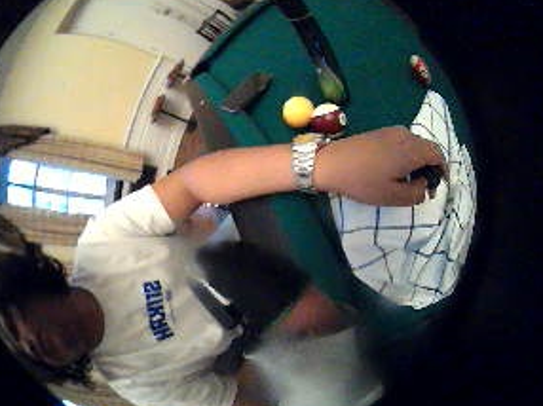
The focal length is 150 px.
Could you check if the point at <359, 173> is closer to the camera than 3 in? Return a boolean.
False
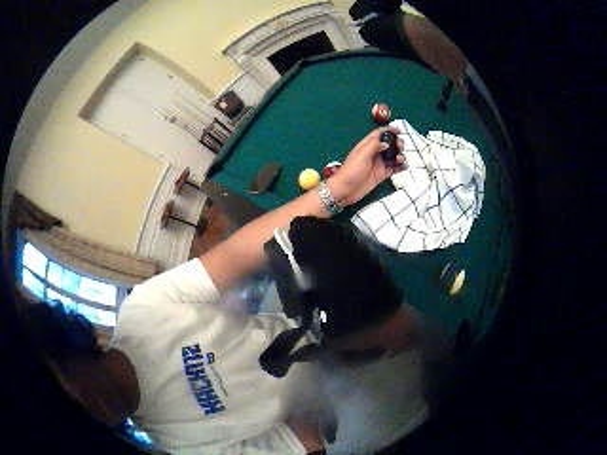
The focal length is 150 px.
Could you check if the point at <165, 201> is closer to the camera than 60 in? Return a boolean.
False
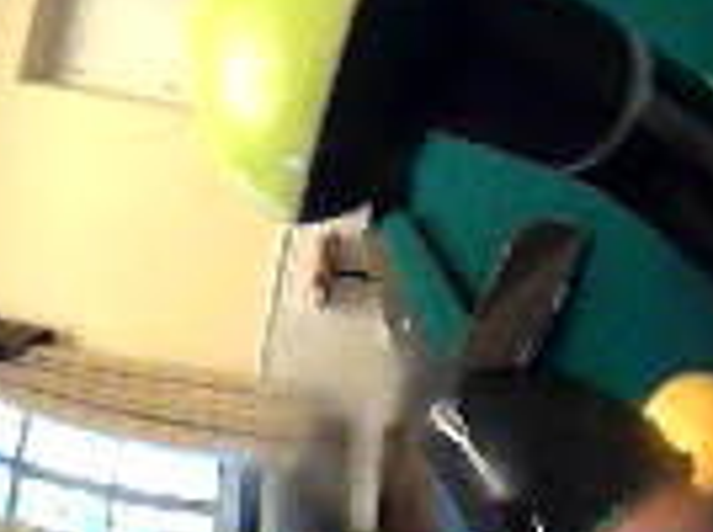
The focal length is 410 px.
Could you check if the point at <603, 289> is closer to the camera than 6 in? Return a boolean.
False
